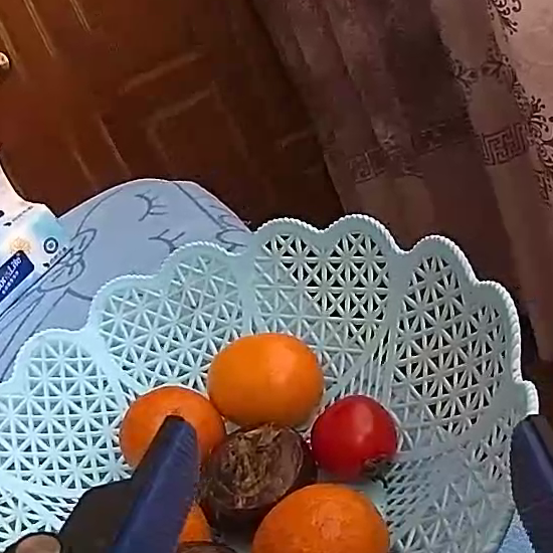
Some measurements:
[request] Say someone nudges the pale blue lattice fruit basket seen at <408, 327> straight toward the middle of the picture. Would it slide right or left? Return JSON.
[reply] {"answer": "left"}
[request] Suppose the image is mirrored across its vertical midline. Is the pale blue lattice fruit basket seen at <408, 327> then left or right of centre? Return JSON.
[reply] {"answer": "left"}
